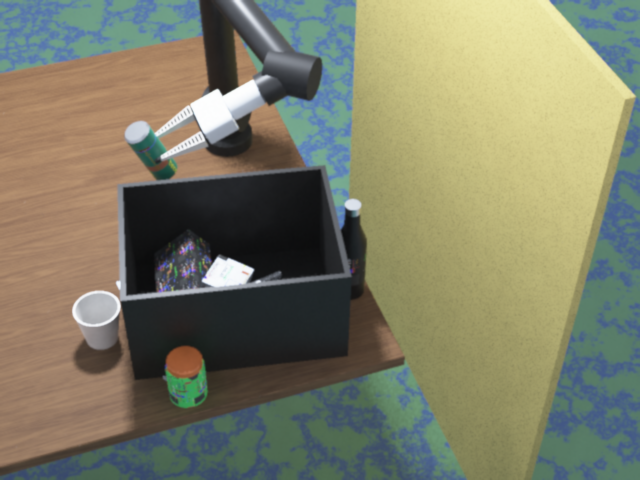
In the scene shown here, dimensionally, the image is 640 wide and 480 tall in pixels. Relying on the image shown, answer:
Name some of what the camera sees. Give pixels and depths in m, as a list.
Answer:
- can (150, 150): 2.032 m
- cup (97, 314): 2.040 m

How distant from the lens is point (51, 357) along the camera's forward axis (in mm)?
2005

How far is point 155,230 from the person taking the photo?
2.11 meters

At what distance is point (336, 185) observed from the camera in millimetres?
3741

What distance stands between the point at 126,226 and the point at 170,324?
24.3 centimetres

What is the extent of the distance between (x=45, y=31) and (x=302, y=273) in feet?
8.71

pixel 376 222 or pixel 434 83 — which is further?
pixel 376 222

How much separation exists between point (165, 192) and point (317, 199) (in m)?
0.30

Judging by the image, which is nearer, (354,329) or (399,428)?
(354,329)

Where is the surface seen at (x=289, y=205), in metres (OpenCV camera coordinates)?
(-0.061, -0.069, 2.116)

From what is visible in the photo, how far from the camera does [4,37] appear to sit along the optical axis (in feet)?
14.31

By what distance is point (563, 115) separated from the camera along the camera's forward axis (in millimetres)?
1921

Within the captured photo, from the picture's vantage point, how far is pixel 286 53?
6.679 feet

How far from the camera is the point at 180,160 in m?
2.41

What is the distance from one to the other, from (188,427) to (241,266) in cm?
110.3

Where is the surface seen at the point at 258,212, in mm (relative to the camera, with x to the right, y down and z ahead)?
(-122, -55, 2117)

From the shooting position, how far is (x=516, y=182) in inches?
85.54

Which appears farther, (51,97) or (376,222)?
(376,222)
